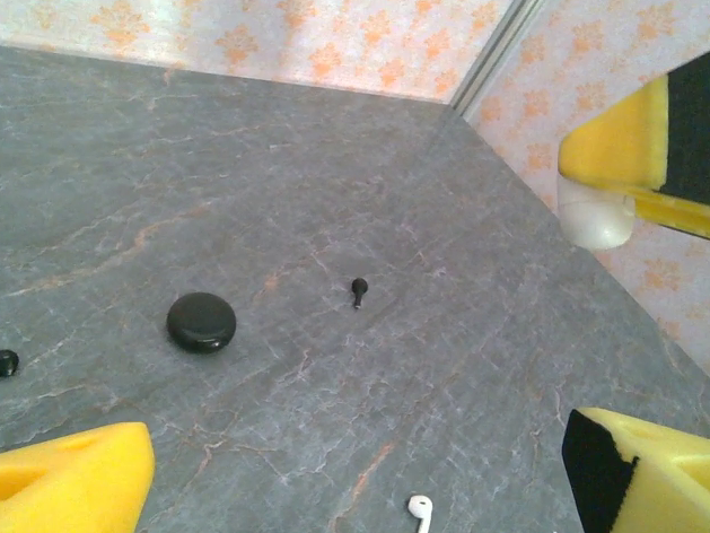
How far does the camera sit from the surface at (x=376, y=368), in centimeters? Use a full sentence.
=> The range from the camera to the surface at (x=376, y=368) is 38.1 centimeters.
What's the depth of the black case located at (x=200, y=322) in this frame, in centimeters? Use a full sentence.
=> The camera sees the black case located at (x=200, y=322) at a depth of 31.6 centimeters.
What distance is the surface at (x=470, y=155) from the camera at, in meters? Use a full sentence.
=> Looking through the camera, the surface at (x=470, y=155) is about 0.766 meters away.
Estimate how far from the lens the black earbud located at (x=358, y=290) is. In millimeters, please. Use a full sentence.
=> The camera is separated from the black earbud located at (x=358, y=290) by 423 millimeters.
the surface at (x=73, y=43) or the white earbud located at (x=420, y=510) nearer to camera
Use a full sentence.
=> Of the two, the surface at (x=73, y=43) and the white earbud located at (x=420, y=510), the one nearest the camera is the white earbud located at (x=420, y=510).
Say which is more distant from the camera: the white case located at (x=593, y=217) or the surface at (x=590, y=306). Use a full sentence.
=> Seen from the camera, of the white case located at (x=593, y=217) and the surface at (x=590, y=306) the further one is the surface at (x=590, y=306).
